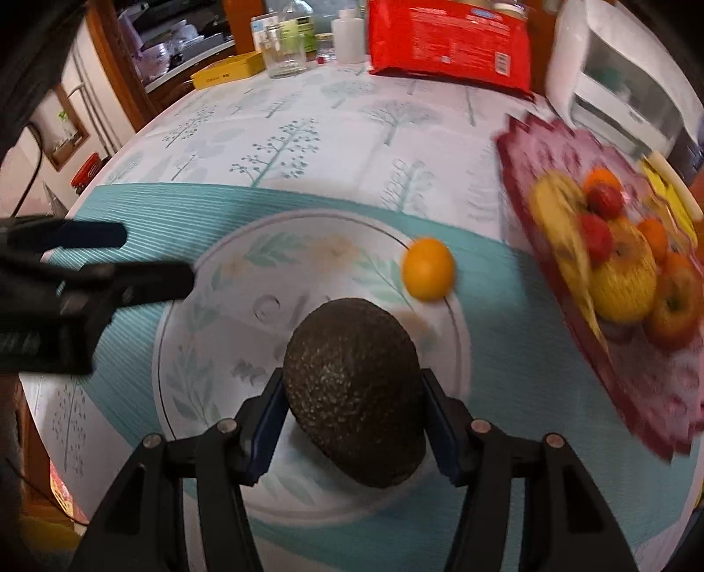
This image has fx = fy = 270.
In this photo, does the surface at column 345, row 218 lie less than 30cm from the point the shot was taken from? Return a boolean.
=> True
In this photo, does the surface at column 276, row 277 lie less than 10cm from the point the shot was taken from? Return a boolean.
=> False
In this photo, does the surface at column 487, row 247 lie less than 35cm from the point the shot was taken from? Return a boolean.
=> True
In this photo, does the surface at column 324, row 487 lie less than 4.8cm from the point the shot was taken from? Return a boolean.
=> False
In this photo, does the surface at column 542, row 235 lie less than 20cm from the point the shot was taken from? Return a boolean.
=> True
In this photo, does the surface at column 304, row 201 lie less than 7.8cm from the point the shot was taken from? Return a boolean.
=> False
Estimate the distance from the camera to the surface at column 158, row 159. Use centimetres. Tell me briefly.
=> 26.7cm from the camera.
